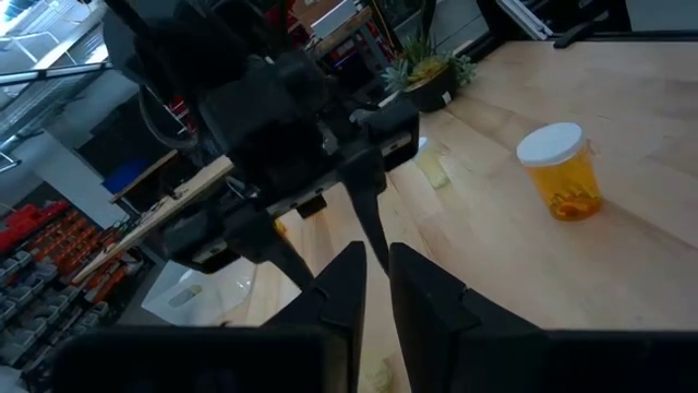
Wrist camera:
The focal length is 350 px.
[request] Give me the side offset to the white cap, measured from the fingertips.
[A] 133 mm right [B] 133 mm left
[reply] A
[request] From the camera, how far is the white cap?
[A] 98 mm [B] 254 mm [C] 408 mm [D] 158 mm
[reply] B
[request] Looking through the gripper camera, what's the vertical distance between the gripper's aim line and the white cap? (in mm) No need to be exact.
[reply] 6 mm up.
